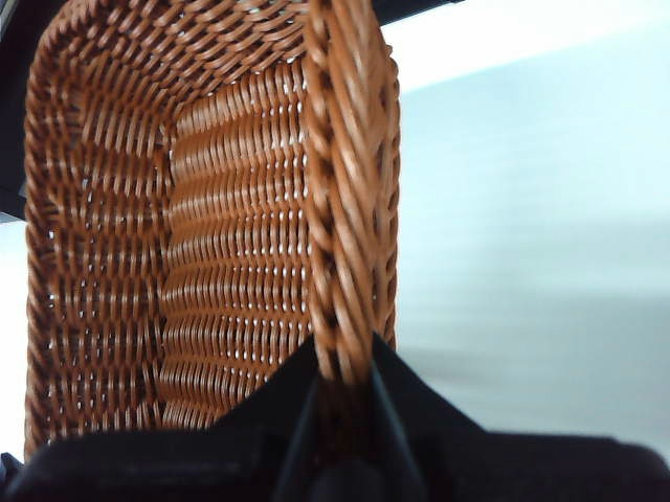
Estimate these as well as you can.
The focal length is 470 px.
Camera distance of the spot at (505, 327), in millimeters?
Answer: approximately 268 millimeters
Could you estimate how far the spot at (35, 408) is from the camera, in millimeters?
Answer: approximately 211 millimeters
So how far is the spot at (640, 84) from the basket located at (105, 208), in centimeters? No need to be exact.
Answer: approximately 31 centimeters
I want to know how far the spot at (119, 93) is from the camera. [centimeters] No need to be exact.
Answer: approximately 24 centimeters
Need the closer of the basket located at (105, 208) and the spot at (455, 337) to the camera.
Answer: the basket located at (105, 208)
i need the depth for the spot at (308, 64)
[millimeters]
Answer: approximately 114 millimeters
